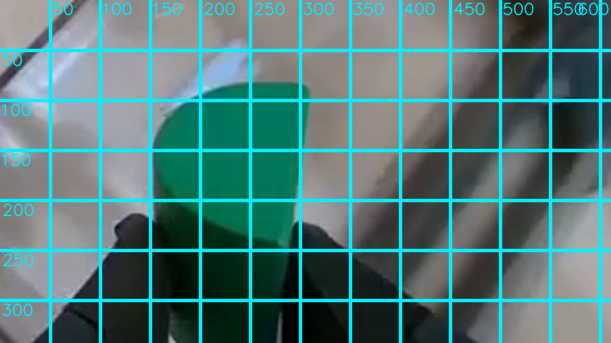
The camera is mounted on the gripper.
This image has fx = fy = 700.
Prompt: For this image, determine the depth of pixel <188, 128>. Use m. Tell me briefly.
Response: Looks like 0.111 meters.

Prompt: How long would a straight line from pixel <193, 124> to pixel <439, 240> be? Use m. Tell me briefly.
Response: Around 0.230 meters, point to point.

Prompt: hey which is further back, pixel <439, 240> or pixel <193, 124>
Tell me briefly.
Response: Probably pixel <439, 240>.

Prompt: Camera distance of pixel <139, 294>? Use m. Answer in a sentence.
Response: Its depth is about 0.077 meters.

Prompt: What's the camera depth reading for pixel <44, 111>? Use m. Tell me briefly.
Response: Approximately 0.238 meters.

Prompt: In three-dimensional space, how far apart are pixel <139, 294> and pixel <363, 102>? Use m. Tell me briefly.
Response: Somewhere around 0.251 meters.

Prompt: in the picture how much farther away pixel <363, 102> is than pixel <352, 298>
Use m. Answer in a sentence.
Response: I'd say 0.238 meters.

